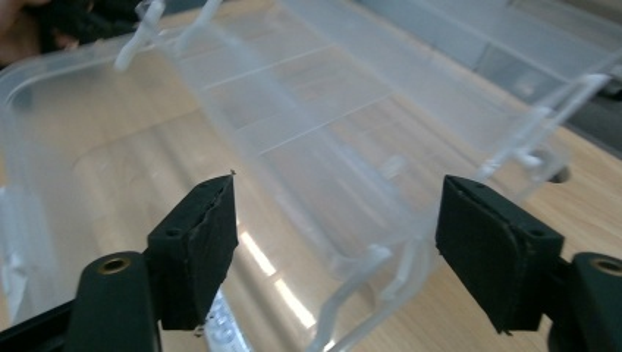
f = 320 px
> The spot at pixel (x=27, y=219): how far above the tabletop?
3.7 inches
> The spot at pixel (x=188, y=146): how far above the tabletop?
0.0 inches
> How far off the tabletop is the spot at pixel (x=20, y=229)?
3.9 inches
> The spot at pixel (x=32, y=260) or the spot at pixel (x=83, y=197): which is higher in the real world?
The spot at pixel (x=32, y=260)
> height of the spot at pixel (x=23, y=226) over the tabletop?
3.8 inches
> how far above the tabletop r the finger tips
6.8 inches
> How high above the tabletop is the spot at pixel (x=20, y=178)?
3.6 inches
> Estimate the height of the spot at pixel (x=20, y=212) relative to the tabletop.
3.8 inches
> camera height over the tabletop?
10.5 inches
